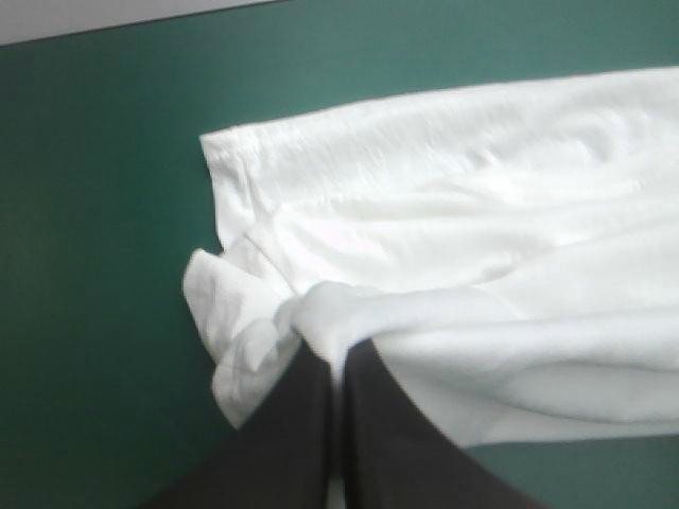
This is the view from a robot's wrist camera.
(1) What's the 3D distance the spot at (169,260) to the spot at (28,146)? Measure in centimetres.
Solution: approximately 11.3 cm
(2) From the viewpoint of this shot, is the spot at (169,260) under 10 cm away? Answer yes or no.
Solution: no
(3) Estimate how far from the lens the spot at (28,146) is. Measure in centimetres.
Solution: approximately 31.0 cm
(4) Q: distance between the spot at (194,39) and the spot at (352,180)? Measure in centimetres.
Solution: approximately 15.3 cm
(5) Please tell me whether the spot at (440,471) or the spot at (380,240) is farther from the camera.
Solution: the spot at (380,240)
(6) Where along the depth axis is the spot at (437,257), counting from the camera? Measure in centimetres.
Solution: approximately 25.4 cm
(7) Hey, which is nearer the camera, the spot at (194,39) or the spot at (352,180)?
Solution: the spot at (352,180)
